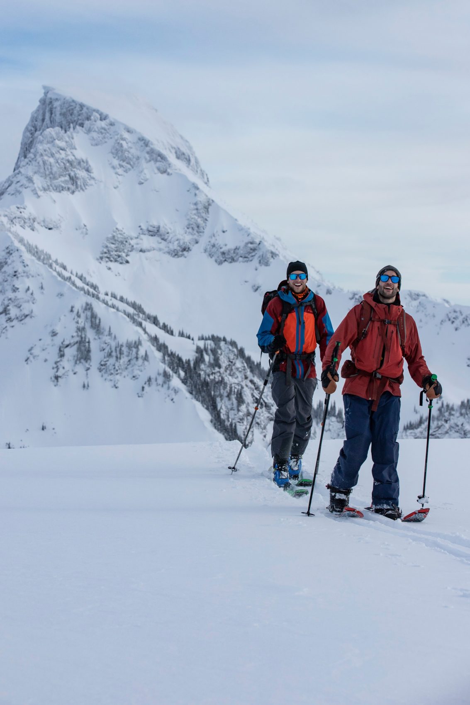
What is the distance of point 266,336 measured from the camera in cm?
780

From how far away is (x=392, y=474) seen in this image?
20.2ft

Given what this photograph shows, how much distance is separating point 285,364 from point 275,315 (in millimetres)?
673

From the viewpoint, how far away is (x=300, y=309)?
790 cm

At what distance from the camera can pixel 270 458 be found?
9984 mm

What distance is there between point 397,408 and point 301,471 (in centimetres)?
239

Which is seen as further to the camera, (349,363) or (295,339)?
(295,339)

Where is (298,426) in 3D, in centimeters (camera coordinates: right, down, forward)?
(88, 103, 823)

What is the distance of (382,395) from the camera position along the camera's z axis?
6312 millimetres

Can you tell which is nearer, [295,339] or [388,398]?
[388,398]

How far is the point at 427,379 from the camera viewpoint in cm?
645

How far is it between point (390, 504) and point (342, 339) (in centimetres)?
175

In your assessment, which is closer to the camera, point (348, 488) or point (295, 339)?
point (348, 488)

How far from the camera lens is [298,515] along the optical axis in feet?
18.2

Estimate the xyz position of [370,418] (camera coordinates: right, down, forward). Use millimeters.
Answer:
(1461, 710, 6363)

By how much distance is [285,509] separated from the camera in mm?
5992

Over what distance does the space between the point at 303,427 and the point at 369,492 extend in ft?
4.18

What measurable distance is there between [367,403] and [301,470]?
2.22 m

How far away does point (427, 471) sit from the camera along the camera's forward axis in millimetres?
8875

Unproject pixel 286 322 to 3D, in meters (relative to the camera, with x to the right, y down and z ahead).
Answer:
(0.69, -0.40, 7.86)

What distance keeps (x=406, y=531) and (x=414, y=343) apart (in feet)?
7.50
